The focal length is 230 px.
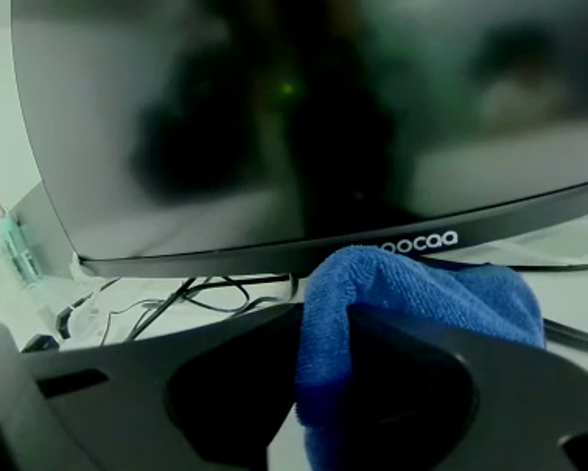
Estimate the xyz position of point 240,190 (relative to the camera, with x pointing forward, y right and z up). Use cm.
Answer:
(11.4, -2.7, 2.2)

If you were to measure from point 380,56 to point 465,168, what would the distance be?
5.7 cm

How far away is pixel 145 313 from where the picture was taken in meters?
0.298

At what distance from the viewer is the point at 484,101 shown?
6.3cm

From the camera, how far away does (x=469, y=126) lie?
69 mm

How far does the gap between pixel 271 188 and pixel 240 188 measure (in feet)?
0.057

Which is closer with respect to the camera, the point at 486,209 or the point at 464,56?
the point at 464,56

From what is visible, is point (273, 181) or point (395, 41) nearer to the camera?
point (395, 41)

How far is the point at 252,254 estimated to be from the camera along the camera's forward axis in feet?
0.414

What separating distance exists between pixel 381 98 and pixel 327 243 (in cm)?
7.0

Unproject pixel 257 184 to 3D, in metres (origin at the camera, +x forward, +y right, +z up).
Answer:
(0.108, -0.017, 0.024)

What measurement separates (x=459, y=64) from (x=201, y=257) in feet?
0.524

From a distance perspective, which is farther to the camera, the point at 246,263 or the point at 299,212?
the point at 246,263

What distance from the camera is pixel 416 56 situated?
0.063 m

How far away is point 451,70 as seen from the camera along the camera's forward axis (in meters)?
0.062

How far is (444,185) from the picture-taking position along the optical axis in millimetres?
84

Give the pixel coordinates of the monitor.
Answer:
[366, 30]

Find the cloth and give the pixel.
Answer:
(436, 289)

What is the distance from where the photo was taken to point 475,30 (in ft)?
0.187
